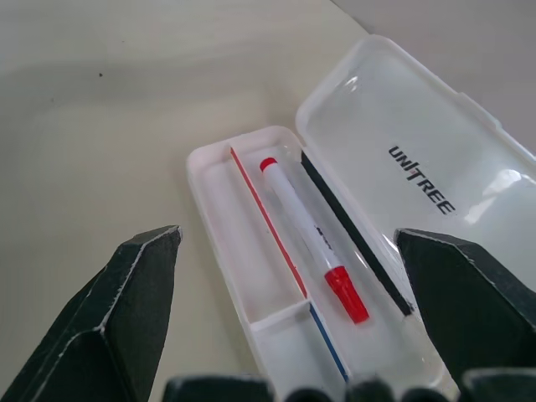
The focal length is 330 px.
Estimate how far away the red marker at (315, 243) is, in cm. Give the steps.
Real size ≈ 12.3 cm
Edges: (264, 160), (364, 320)
Size in pixels = sqrt((364 - 264)^2 + (320 - 160)^2) = 189 px
Distance from the camera = focal length * real size / size in pixels = 330 * 12.3 / 189 = 21.5 cm
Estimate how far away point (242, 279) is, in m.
0.204
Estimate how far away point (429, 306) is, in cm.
8.6
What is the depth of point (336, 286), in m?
0.190
